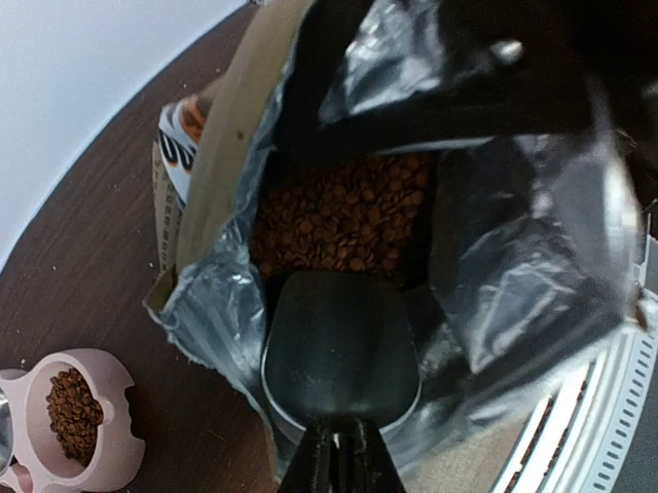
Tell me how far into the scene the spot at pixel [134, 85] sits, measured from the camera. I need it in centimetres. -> 49.4 centimetres
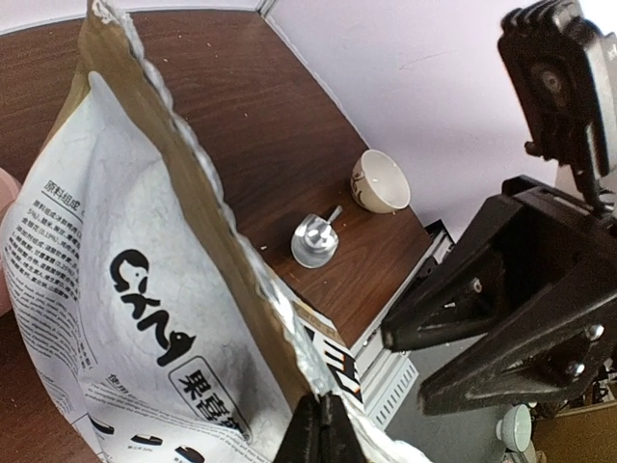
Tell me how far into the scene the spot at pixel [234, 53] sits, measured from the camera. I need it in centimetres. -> 55.5 centimetres
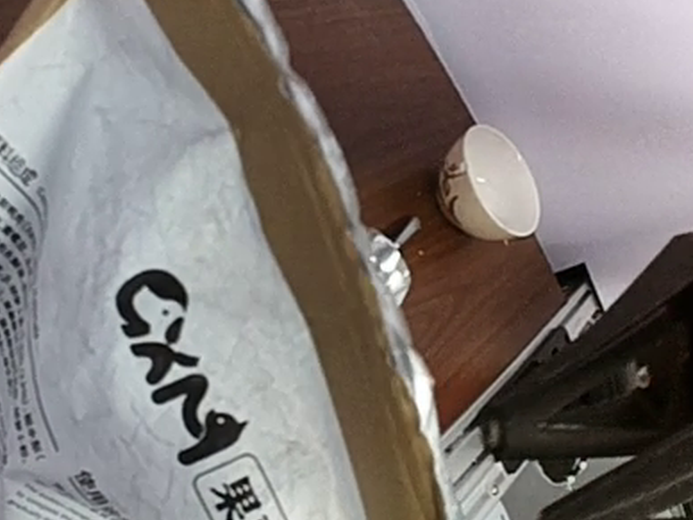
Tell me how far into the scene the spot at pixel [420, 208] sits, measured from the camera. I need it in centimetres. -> 57.8 centimetres
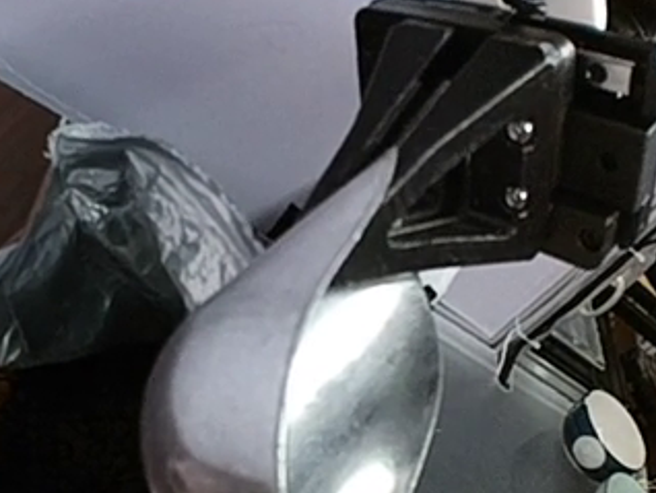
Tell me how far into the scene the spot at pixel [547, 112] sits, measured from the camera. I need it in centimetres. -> 18.0 centimetres
